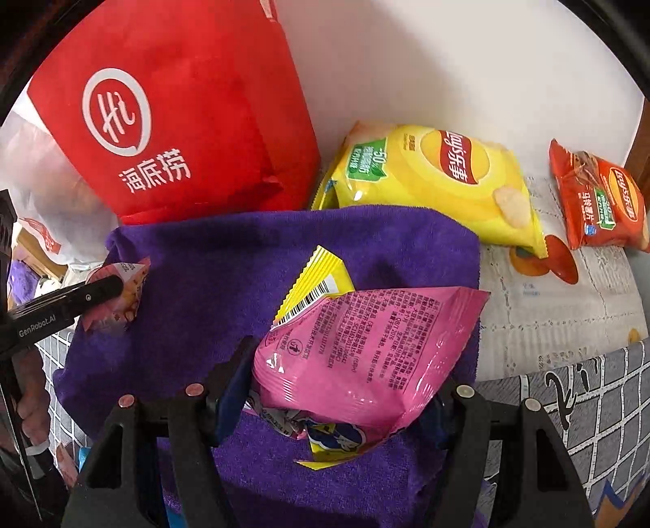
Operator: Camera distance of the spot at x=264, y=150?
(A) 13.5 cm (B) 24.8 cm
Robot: A
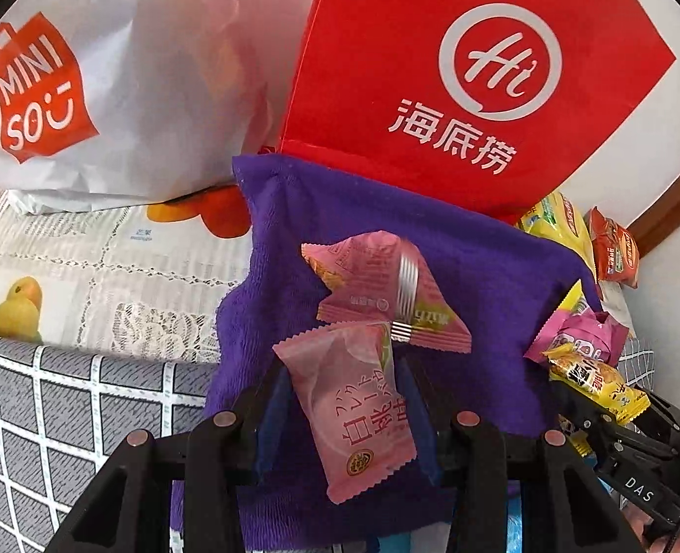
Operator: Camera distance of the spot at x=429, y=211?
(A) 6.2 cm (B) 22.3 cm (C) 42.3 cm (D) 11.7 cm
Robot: B
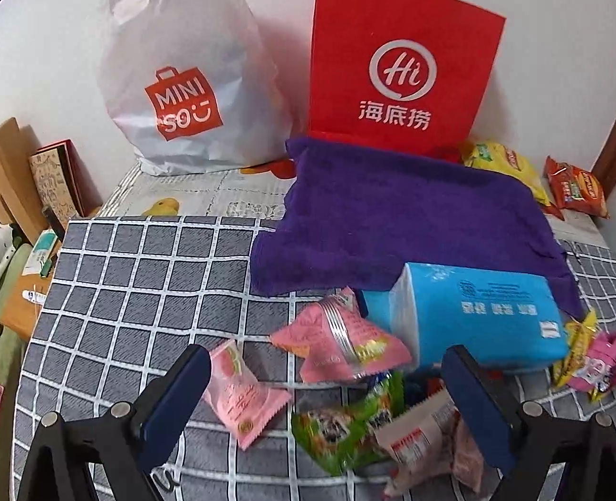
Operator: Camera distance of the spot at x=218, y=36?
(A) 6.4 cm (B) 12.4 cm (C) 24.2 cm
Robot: C
